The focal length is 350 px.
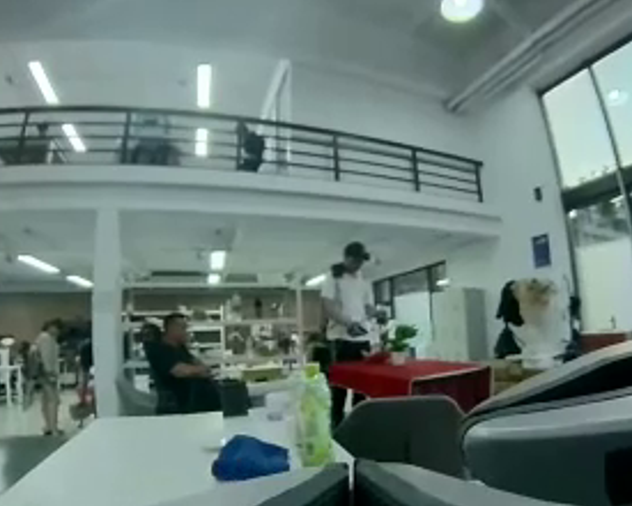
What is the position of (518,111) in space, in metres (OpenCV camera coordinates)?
(3.194, -2.346, 4.940)

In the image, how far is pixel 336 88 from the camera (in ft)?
16.990

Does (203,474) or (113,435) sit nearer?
(203,474)

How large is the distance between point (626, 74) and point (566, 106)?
3.356 ft

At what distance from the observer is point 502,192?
17.113ft

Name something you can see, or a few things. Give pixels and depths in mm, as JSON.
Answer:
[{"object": "table", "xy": [120, 468], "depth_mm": 627}]

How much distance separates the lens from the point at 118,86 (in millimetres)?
5632

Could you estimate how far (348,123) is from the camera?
5.060 m

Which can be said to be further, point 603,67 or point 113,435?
point 603,67

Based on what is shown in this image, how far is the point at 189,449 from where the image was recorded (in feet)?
2.512

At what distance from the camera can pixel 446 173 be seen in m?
5.403

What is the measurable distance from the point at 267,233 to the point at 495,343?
397.4 cm

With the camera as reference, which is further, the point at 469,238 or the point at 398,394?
the point at 469,238

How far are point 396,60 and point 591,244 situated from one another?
4.059 metres

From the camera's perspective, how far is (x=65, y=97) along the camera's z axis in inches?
213.43

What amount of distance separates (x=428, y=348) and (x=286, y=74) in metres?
5.337

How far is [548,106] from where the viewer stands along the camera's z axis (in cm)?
463.0

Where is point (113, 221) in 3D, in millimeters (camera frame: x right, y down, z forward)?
(-2144, -360, 3454)
